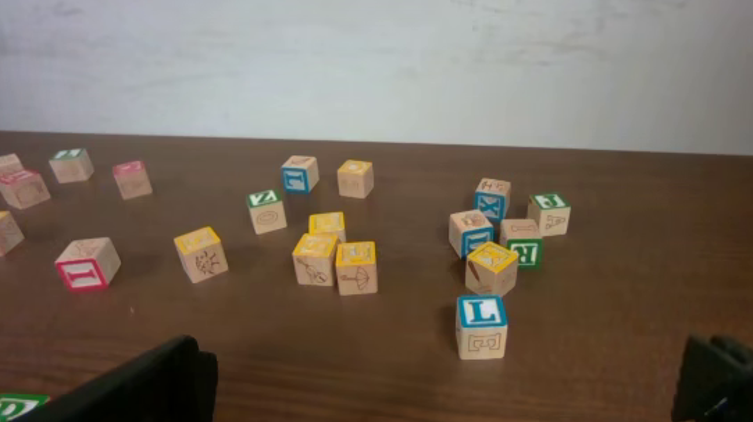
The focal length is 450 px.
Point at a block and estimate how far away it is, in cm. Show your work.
Pixel: (89, 263)
Endpoints: (85, 241), (91, 289)
Size in the image = √((91 - 85)² + (289 - 241)²) = 48 px
Actual size ≈ 4.0 cm
Distance from the camera = focal length × actual size / size in the image = 450 × 4.0 / 48 = 37.5 cm
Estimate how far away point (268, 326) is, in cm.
33.3
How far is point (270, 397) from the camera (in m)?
0.28
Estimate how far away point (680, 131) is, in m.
0.59
